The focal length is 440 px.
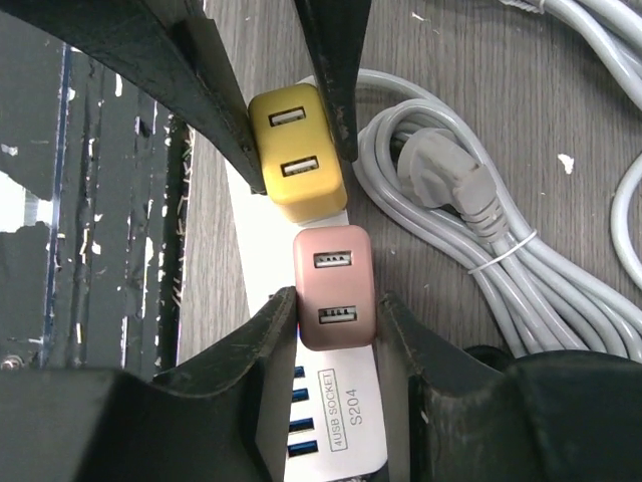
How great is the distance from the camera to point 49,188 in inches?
9.26

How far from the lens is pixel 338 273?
14.0 centimetres

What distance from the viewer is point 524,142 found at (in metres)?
0.210

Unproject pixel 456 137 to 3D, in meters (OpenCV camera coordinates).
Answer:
(0.062, -0.047, 0.194)

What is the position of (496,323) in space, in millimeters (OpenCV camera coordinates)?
(85, 40, 206)

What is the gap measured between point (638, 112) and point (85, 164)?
11.18 inches

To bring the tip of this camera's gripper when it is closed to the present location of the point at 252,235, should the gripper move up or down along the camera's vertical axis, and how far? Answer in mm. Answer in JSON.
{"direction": "up", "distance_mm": 22}

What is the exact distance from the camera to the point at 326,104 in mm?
130

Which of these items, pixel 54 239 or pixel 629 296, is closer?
pixel 629 296

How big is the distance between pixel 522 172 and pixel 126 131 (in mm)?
205

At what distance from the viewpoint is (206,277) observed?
22.5 centimetres

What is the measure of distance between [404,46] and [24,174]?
0.692ft

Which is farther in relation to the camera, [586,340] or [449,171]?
[586,340]

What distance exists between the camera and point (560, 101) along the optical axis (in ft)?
0.688

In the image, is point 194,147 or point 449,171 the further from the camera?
point 194,147

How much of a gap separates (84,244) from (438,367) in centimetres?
21.2

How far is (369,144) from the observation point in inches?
8.34

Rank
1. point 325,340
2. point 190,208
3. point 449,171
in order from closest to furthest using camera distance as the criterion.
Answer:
point 325,340 → point 449,171 → point 190,208

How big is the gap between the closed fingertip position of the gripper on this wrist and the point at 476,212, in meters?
0.076

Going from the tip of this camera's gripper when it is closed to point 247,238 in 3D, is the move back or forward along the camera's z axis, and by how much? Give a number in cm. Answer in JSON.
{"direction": "forward", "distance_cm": 4.0}

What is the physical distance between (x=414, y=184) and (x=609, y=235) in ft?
0.338

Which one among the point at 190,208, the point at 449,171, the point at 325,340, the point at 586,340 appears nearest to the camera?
the point at 325,340

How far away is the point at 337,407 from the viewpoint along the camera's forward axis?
0.590ft

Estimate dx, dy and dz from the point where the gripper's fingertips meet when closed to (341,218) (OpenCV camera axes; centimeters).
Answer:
(0.3, -2.9, 3.1)

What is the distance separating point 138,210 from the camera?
0.760ft

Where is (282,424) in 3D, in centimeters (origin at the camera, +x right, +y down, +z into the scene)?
(-0.8, 3.9, 9.3)

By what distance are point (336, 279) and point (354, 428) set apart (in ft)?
0.250
